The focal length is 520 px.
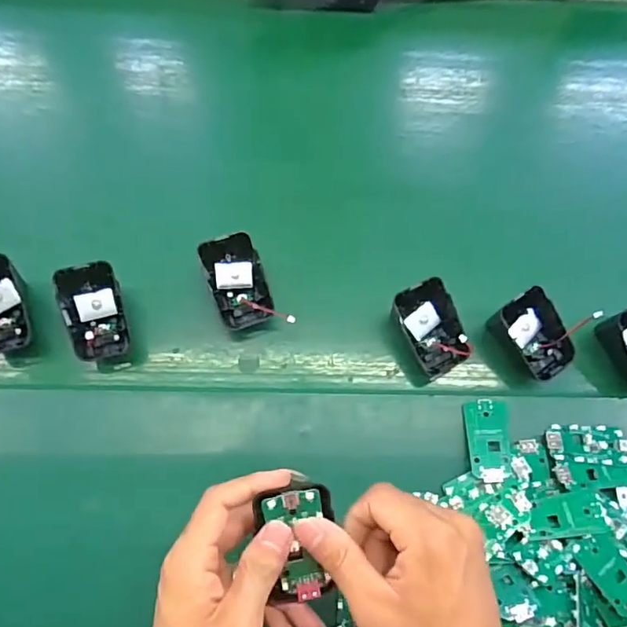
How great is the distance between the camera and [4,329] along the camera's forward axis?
16.00 inches

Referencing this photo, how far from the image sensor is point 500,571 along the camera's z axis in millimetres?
336

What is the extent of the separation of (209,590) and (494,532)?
21.0 centimetres

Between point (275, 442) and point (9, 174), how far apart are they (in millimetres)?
672

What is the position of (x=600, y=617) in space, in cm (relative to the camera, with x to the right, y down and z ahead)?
(20.6, 22.1, 33.3)

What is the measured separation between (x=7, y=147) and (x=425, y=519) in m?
0.814

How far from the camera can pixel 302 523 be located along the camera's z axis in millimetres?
268

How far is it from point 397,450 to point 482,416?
7.0cm

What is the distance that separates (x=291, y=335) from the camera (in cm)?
80.1

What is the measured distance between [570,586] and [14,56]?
0.637 metres

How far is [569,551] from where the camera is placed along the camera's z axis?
13.35 inches

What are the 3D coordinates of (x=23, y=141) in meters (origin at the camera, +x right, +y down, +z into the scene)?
(-0.417, -0.230, 0.815)

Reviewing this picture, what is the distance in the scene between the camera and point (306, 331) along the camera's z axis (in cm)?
80.6

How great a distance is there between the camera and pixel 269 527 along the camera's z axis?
0.865 ft

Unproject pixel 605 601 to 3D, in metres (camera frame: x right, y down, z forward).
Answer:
(0.210, 0.210, 0.336)

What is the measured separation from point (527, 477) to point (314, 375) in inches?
7.06

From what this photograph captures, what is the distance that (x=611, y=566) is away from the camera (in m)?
0.341

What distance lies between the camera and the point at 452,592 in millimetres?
229
